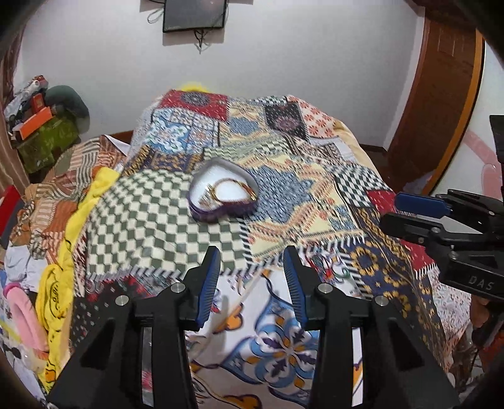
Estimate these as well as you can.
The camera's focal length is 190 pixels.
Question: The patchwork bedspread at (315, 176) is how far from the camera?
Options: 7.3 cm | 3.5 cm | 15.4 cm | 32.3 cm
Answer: 32.3 cm

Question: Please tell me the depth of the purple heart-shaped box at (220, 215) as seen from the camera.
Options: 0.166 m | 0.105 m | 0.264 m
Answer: 0.264 m

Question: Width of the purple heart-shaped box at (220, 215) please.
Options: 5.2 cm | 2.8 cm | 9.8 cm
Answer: 9.8 cm

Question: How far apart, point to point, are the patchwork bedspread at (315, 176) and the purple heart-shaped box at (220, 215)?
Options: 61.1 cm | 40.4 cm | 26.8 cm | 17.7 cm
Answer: 17.7 cm

